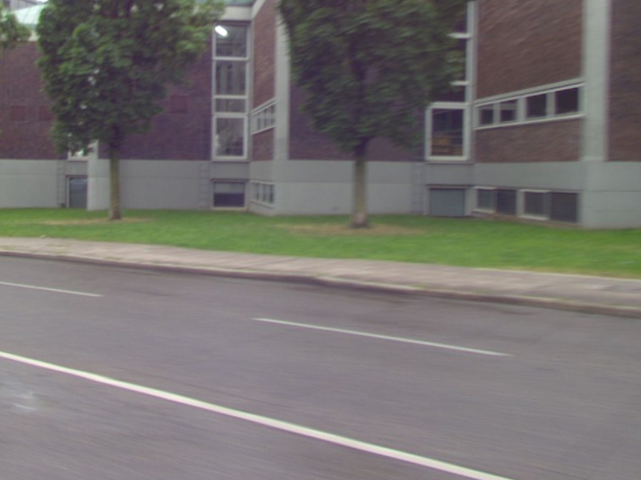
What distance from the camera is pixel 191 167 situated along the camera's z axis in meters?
32.3

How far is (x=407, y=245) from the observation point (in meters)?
17.4

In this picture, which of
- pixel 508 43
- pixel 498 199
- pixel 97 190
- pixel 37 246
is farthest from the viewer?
pixel 97 190

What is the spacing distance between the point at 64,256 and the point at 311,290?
685 centimetres

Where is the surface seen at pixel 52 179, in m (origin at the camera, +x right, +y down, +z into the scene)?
(-14.11, -3.02, 37.67)

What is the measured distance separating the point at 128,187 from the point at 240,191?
4978 millimetres

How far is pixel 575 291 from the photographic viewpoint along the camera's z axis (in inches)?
442

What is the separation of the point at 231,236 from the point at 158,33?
1084 centimetres

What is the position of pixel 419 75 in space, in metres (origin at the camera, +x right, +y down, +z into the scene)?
(2.42, -4.00, 18.99)

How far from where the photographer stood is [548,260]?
46.4 ft

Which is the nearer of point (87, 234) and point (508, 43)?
point (87, 234)

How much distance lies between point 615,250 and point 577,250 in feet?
2.84

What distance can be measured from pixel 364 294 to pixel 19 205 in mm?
30501

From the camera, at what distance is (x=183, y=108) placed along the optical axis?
105ft

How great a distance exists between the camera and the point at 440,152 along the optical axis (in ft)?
91.4

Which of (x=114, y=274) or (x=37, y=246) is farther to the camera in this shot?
(x=37, y=246)

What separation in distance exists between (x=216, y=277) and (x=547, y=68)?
13.7 meters

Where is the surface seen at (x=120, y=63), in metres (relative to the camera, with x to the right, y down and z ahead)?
(-6.28, -5.37, 22.54)

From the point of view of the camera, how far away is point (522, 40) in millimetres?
24066

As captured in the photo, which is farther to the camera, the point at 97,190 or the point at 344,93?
the point at 97,190

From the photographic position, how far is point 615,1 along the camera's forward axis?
20450 millimetres

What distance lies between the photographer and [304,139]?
26.1 m

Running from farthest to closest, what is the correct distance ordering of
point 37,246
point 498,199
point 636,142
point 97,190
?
1. point 97,190
2. point 498,199
3. point 636,142
4. point 37,246
